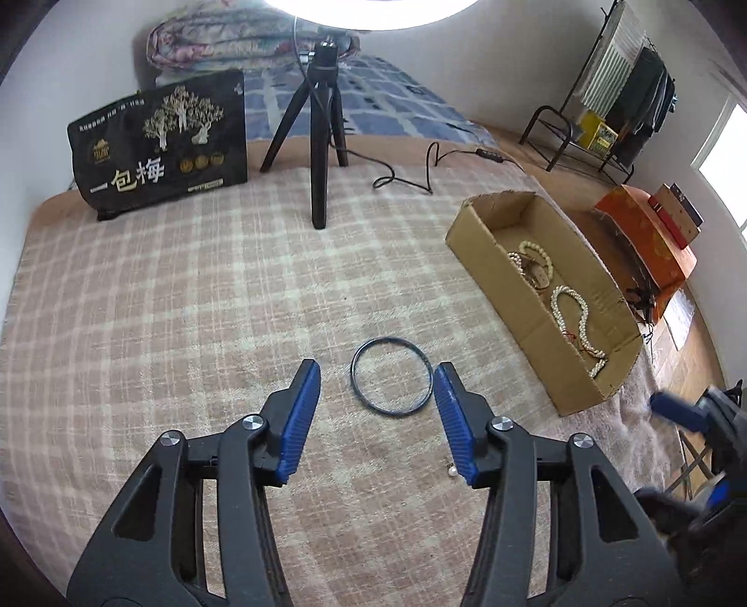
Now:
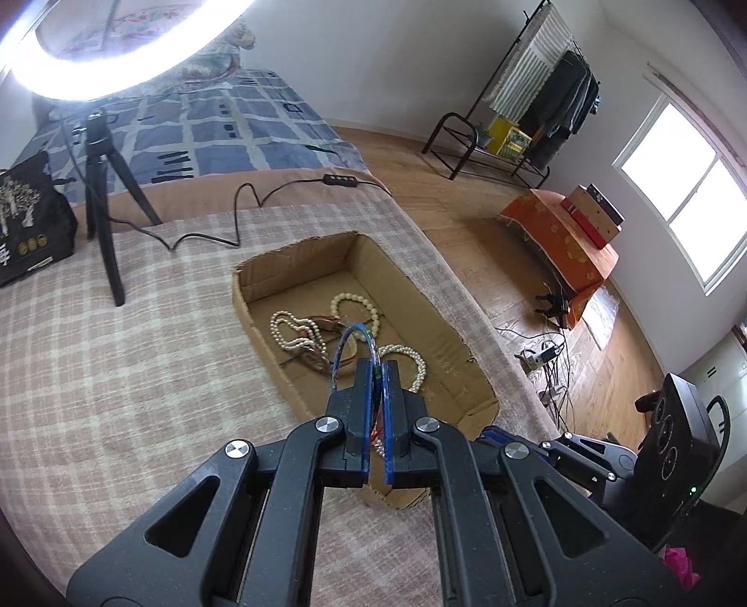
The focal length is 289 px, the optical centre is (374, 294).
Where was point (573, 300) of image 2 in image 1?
[657, 297]
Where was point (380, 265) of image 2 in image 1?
[552, 222]
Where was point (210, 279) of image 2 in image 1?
[416, 216]
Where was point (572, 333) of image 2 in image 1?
[655, 328]
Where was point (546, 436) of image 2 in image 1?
[656, 389]
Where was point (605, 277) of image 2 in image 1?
[686, 276]
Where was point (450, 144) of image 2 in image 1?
[545, 137]
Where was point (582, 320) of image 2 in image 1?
[664, 319]
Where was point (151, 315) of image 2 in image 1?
[368, 237]
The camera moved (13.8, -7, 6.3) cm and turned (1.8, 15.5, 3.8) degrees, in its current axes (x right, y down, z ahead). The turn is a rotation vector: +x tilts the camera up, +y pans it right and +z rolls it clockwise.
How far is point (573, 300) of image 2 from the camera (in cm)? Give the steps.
Match in image 1: (657, 297)
Lens distortion: too large to triangulate
Depth ≈ 128.5 cm
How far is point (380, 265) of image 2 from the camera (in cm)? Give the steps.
Match in image 1: (552, 222)
Lens distortion: too large to triangulate
Depth ≈ 34.0 cm
